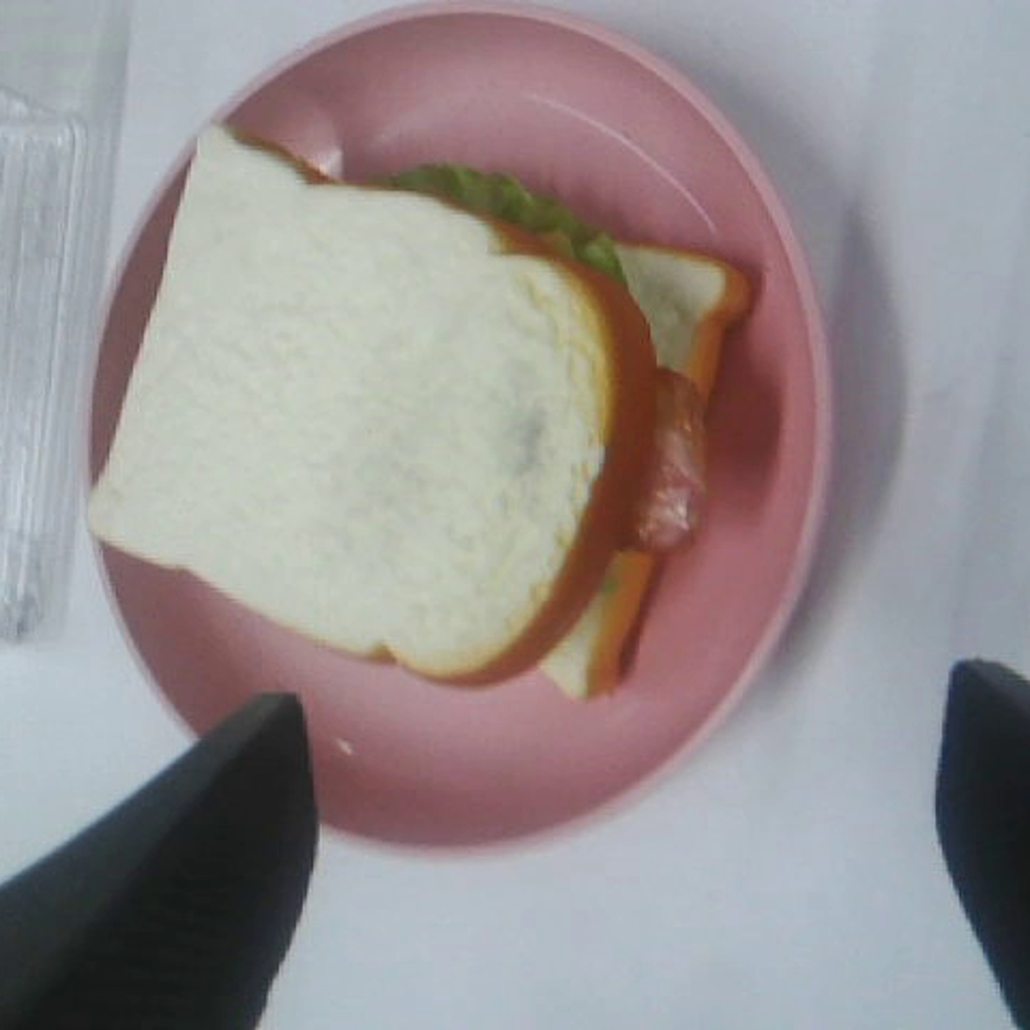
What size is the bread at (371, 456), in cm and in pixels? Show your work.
Real size ≈ 9.5 cm
Edges: (313, 635), (453, 209)
Size in the image = √((453 − 313)² + (635 − 209)²) = 448 px
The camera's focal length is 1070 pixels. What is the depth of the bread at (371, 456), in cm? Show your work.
Depth = focal length × real size / size in the image = 1070 × 9.5 / 448 = 22.7 cm
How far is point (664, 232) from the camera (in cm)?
25.4
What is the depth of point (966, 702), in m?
0.110
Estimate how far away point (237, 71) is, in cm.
31.6
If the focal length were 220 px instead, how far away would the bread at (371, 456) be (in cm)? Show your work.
Depth = focal length × real size / size in the image = 220 × 9.5 / 448 = 4.7 cm
